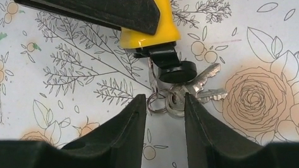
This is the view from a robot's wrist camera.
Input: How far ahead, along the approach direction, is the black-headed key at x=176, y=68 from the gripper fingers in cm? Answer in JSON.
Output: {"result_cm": 0.7}
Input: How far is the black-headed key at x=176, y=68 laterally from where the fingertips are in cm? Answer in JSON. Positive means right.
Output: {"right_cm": 0.7}
